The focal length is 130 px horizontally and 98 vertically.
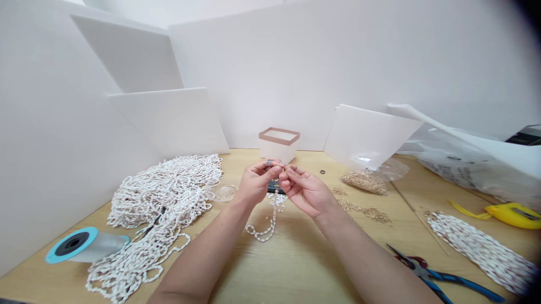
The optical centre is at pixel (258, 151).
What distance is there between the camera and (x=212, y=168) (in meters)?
0.555

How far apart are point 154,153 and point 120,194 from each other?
256mm

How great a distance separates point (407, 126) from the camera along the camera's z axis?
35.0cm

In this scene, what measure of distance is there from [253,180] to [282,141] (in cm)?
29.0

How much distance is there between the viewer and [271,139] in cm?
51.5

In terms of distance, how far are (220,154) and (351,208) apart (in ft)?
1.940

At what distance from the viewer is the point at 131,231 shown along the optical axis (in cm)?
37.2

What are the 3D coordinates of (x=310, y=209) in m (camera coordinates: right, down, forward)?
(0.087, 0.130, 0.223)

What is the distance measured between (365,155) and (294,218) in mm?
359

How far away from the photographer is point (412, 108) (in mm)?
292

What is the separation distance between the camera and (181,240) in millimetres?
343

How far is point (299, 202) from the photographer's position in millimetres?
240

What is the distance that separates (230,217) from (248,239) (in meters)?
0.160

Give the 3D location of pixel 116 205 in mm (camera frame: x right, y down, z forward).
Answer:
(-404, 203, 375)

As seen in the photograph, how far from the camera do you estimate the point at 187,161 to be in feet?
1.873

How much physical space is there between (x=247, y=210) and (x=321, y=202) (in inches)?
5.35

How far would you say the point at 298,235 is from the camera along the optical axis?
337 mm

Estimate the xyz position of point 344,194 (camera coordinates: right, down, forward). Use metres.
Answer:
(0.283, 0.190, 0.440)
